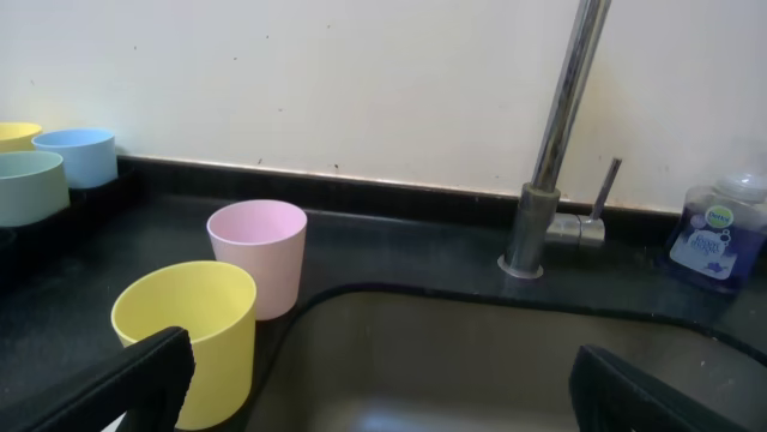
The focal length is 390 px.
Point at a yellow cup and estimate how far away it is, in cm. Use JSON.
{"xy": [195, 295], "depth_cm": 26.0}
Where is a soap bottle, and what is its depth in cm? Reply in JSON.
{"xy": [714, 244], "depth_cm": 38.3}
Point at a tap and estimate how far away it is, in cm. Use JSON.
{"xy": [544, 226], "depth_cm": 38.0}
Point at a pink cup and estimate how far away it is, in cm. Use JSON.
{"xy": [257, 228], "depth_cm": 34.1}
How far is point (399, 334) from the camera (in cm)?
33.7
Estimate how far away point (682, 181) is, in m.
0.454
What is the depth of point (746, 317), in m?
0.370
